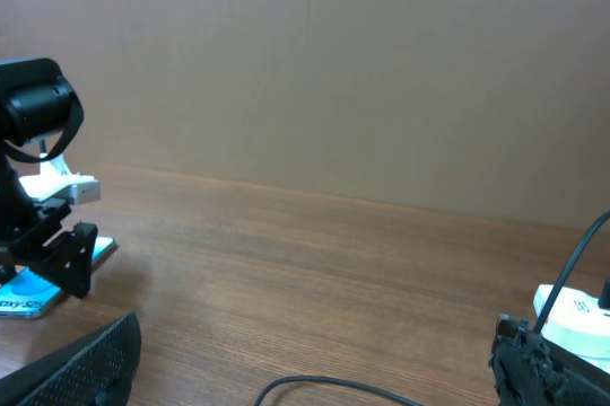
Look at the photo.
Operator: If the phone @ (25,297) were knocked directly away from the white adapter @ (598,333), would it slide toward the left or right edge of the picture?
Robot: Left
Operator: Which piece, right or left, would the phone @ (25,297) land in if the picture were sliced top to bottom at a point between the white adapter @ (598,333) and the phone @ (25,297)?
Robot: Left
